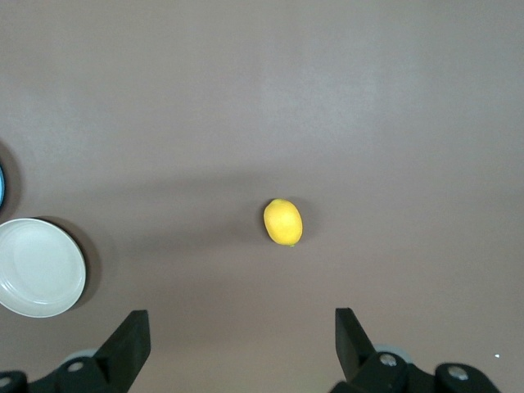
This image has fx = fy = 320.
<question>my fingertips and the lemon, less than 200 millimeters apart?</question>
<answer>nope</answer>
